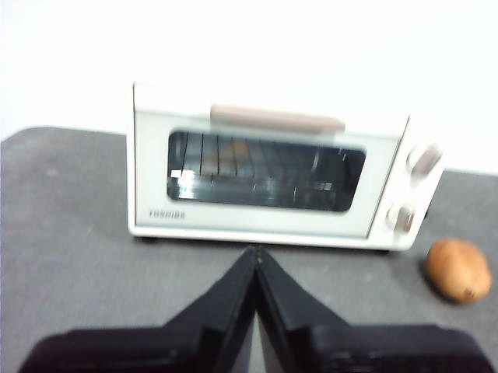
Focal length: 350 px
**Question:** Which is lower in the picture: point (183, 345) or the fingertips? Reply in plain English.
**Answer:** In the picture, point (183, 345) appears lower than the fingertips.

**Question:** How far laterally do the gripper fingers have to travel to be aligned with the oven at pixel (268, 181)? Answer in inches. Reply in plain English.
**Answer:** With respect to the gripper tips, the lateral displacement of the oven at pixel (268, 181) is 0.6 inches right.

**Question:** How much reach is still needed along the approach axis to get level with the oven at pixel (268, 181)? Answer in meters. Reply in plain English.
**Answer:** Ignoring sideways offset, the oven at pixel (268, 181) is ahead of the fingertips along the gripper's pointing direction by 0.282 meters.

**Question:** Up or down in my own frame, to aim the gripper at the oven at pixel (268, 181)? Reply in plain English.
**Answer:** To aim directly at the oven at pixel (268, 181), the end effector must shift, in its own frame, down.

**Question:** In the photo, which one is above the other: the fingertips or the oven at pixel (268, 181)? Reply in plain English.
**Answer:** The oven at pixel (268, 181) appears above the fingertips in the photo.

